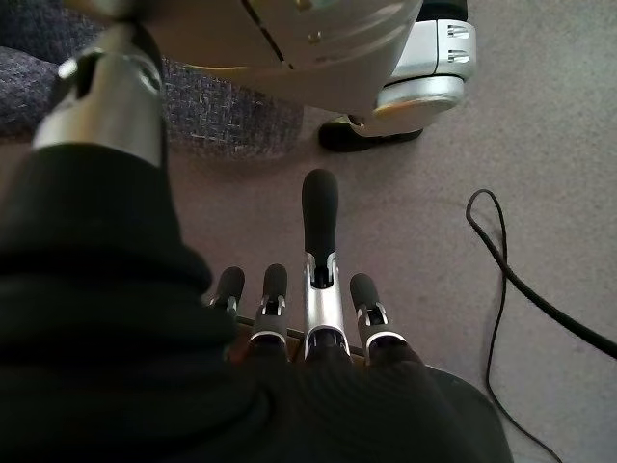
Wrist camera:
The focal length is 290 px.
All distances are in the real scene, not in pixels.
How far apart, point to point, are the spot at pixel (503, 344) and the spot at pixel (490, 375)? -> about 0.070m
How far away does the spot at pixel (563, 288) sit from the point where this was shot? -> about 0.477m
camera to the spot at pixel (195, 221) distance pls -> about 0.677m
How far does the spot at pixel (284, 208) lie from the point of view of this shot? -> about 0.602m
